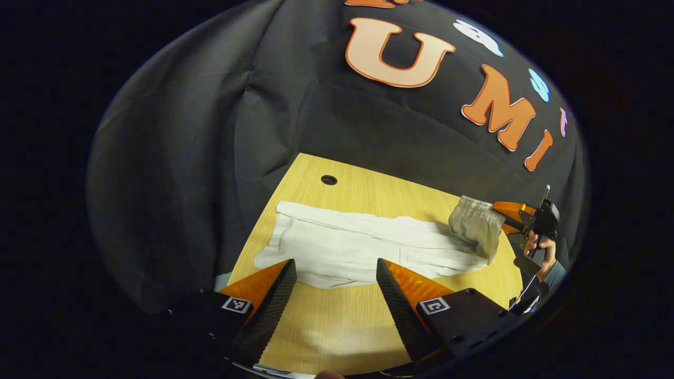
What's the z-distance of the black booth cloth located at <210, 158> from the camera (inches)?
I'd estimate 16.4 inches.

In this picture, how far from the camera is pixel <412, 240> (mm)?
Close to 425 millimeters.

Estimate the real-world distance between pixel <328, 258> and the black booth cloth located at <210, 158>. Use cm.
It's about 48.3 centimeters.

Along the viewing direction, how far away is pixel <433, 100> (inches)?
Estimated at 15.8 inches.

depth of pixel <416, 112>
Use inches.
The camera is 18.0 inches from pixel <416, 112>.

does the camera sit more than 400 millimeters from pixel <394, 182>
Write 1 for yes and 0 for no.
1

